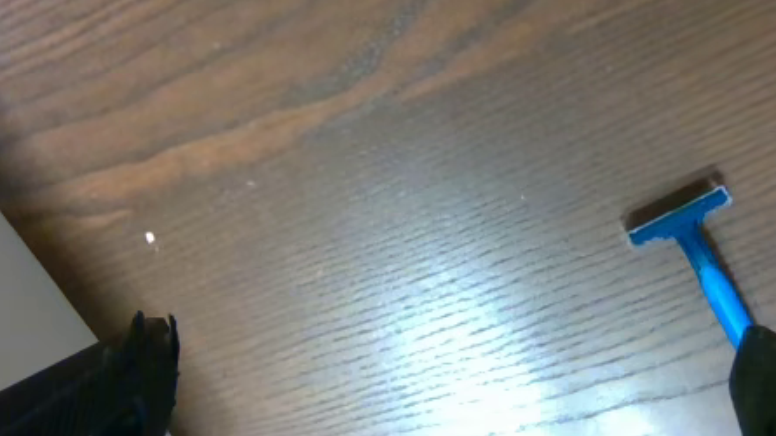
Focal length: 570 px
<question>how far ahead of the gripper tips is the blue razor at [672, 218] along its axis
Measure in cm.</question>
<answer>I'd say 12.5 cm.</answer>
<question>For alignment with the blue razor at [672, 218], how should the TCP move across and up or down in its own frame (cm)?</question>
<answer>The gripper should go 8.8 cm right and 4.4 cm down.</answer>
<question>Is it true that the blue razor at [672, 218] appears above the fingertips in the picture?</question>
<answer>Yes.</answer>
